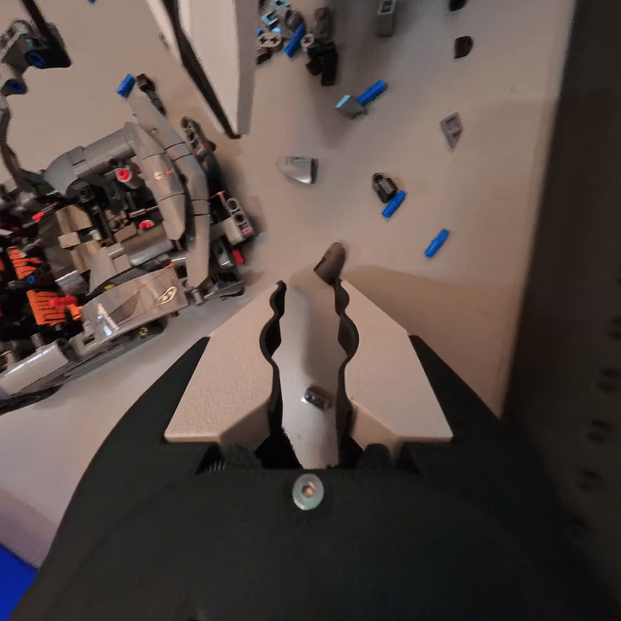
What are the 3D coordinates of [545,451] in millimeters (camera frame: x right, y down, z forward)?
(105, 63, 116)

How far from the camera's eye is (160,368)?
0.618ft

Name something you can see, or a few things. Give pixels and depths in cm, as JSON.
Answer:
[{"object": "black connector", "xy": [383, 186], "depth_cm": 13.3}, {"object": "grey curved slope", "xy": [299, 169], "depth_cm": 15.1}]

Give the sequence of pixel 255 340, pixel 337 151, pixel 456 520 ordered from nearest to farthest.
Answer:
pixel 456 520 < pixel 255 340 < pixel 337 151

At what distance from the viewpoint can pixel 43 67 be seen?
4.32 inches

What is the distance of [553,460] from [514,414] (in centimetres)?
2.1

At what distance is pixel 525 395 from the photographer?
0.124m

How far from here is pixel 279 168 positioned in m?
0.155

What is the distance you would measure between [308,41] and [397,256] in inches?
5.42

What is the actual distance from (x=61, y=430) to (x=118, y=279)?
173mm

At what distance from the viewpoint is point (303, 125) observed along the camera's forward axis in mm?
156

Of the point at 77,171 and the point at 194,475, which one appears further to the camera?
the point at 77,171

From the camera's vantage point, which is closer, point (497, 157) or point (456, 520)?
point (456, 520)

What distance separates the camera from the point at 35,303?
0.165 meters

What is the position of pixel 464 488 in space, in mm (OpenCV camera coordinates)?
(31, 36, 53)

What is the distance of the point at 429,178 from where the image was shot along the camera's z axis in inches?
5.52

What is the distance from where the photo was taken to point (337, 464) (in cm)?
15.8

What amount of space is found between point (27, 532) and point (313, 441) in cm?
28.4
